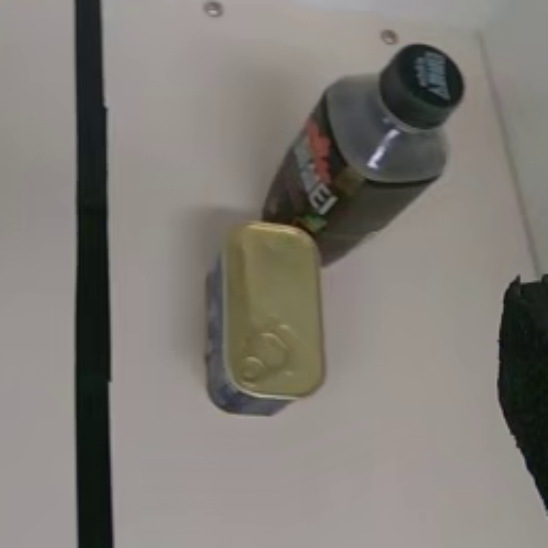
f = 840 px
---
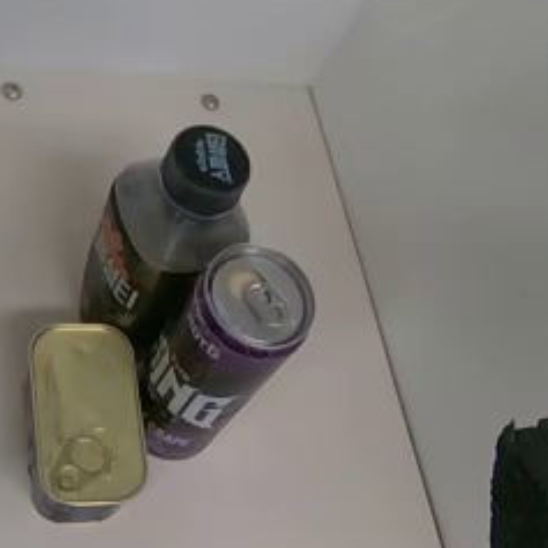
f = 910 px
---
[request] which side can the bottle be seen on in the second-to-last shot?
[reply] Right
